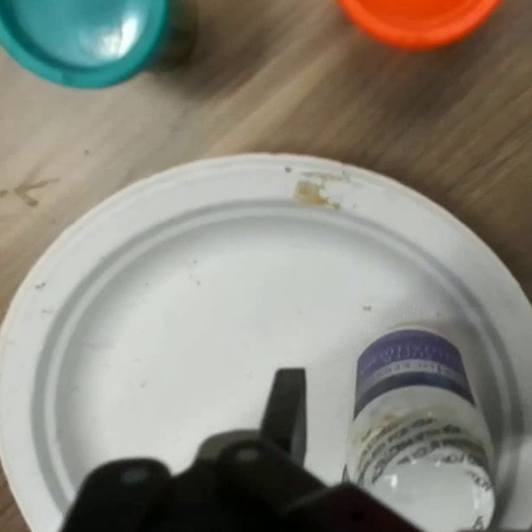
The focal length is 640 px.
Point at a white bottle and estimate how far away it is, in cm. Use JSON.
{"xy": [418, 434], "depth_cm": 17.7}
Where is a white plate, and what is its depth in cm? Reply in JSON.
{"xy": [190, 309], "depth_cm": 24.7}
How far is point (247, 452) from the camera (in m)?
0.114
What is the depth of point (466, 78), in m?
0.220
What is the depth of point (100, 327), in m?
0.244
